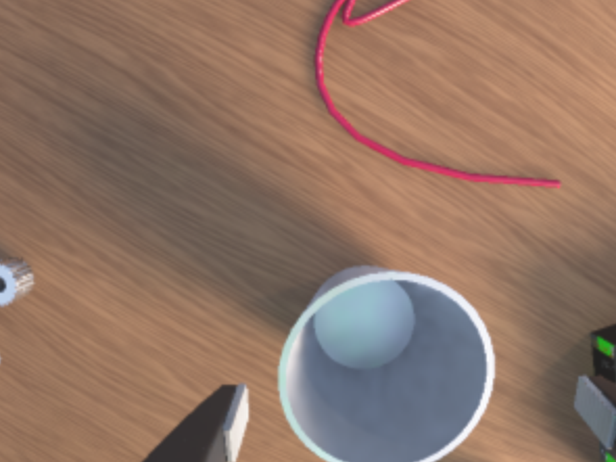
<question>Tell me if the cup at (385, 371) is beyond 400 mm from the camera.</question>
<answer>No</answer>
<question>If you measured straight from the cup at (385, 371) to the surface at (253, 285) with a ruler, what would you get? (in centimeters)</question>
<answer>8.8</answer>
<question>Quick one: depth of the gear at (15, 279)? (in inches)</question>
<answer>11.3</answer>
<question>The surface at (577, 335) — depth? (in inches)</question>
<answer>12.5</answer>
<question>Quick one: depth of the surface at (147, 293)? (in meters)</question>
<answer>0.313</answer>
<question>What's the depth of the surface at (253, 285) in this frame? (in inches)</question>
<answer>12.3</answer>
